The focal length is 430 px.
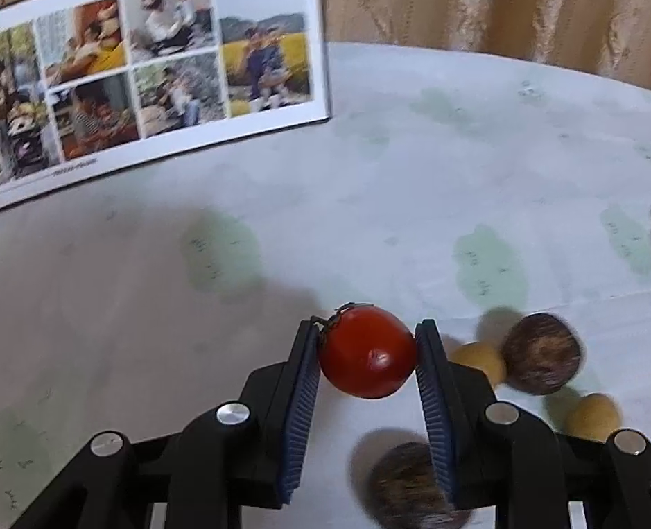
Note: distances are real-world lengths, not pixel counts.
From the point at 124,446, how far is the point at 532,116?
40.3 centimetres

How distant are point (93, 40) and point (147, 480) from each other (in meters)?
0.278

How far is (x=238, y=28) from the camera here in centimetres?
26.6

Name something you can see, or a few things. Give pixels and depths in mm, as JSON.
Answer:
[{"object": "red tomato", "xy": [367, 353], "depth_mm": 112}, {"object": "photo card", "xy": [143, 72], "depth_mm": 256}, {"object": "round table", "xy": [164, 322], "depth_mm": 206}]

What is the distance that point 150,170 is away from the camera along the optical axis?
28.5 centimetres

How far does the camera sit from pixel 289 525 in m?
0.145

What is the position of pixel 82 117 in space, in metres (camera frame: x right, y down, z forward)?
(-0.174, -0.098, 0.253)

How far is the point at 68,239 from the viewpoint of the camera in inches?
9.42

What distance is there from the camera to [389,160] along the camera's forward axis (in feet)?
0.975

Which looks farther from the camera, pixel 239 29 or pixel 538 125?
pixel 538 125

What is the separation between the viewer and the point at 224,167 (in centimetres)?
28.8

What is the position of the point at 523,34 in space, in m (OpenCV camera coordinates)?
(0.304, -0.355, 0.540)

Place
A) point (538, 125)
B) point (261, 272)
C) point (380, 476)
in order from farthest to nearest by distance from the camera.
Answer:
point (538, 125), point (261, 272), point (380, 476)

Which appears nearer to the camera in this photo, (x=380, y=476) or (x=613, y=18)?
(x=380, y=476)

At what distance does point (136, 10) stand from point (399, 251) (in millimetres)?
237

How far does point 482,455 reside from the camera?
2.74 inches

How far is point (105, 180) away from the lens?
0.277 m

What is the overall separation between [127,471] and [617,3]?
790 millimetres
